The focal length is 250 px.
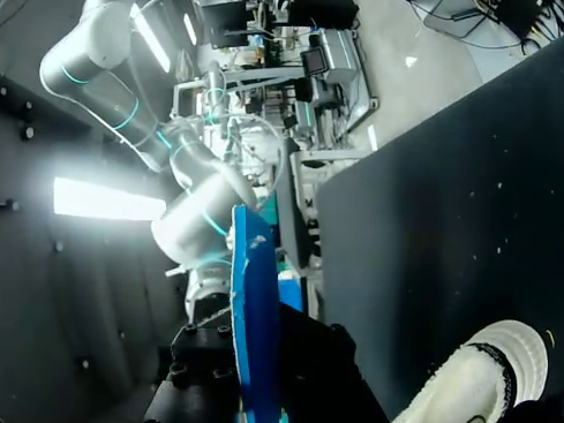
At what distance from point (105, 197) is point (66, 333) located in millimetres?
1524

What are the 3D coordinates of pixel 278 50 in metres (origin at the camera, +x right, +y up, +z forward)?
(0.000, 1.939, 2.467)

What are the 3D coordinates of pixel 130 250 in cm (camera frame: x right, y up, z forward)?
(-209.0, -54.0, 289.3)

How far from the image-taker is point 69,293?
66.10 inches

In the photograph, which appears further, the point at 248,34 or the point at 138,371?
the point at 138,371

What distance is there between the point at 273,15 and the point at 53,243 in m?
2.910

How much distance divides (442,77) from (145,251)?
393.0 cm

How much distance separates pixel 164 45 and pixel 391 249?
503.3cm

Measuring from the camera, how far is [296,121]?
126.94 inches

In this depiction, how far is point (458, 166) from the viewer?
6.06 inches

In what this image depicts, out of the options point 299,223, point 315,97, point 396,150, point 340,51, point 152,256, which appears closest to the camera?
point 396,150

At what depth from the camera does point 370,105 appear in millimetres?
1550

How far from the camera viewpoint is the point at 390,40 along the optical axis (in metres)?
1.157

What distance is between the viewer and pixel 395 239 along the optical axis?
0.271m

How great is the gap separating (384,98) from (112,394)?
4.266 metres

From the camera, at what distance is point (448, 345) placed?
0.515 ft

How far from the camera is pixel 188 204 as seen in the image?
13.56 inches

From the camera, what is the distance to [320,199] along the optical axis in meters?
0.654

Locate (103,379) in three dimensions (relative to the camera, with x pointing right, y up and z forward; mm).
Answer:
(-2139, -2074, 1825)

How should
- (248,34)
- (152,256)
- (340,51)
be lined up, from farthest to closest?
(152,256) → (248,34) → (340,51)

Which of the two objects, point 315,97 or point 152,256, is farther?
point 152,256

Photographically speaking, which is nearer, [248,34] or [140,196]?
[248,34]

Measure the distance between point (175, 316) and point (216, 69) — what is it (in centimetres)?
414.3
